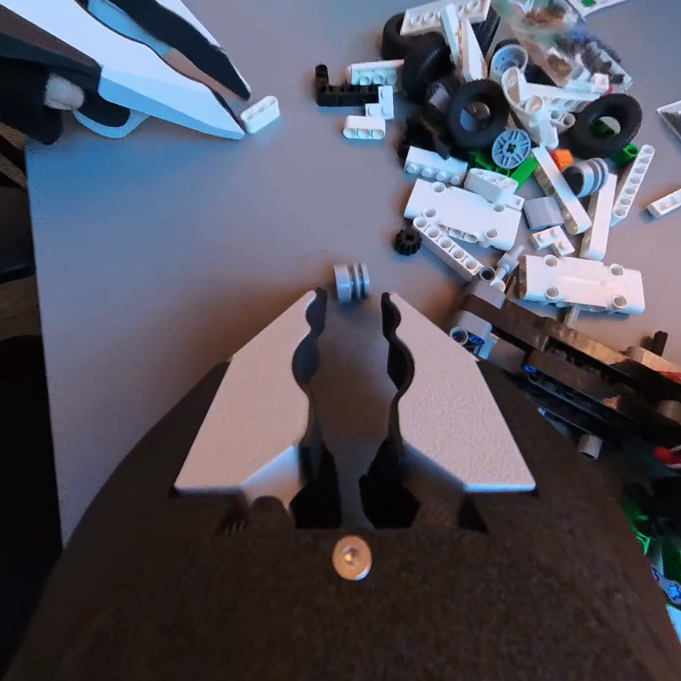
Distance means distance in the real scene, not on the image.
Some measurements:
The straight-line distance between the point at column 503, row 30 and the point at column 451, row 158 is five inches.
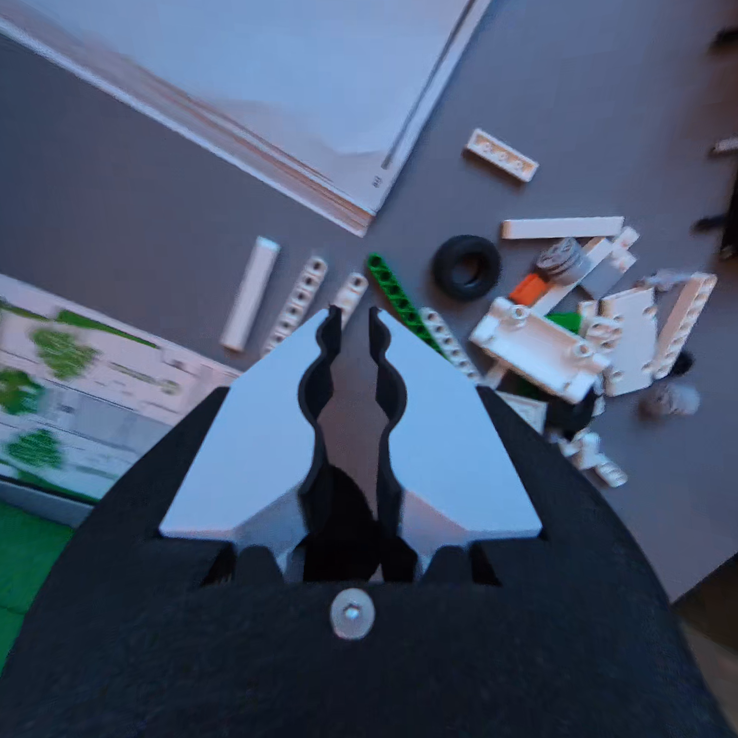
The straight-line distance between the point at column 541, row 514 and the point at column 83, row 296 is eight inches.
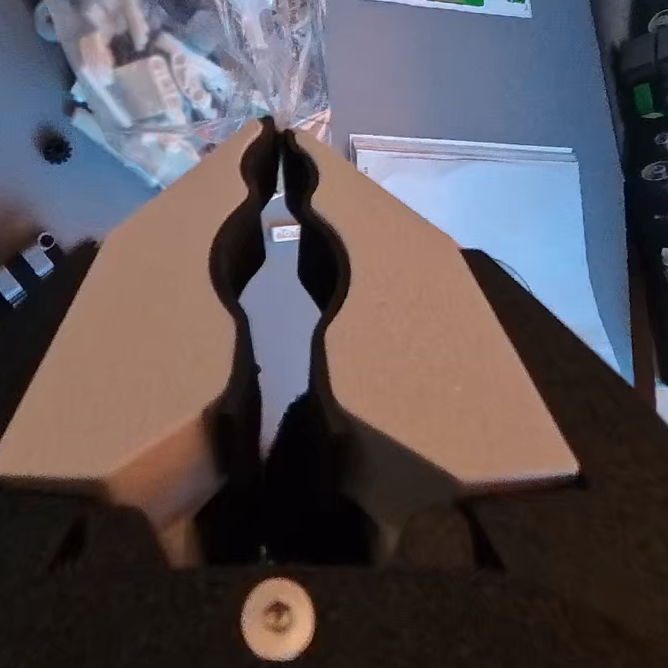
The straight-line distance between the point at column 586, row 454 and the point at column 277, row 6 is five inches.
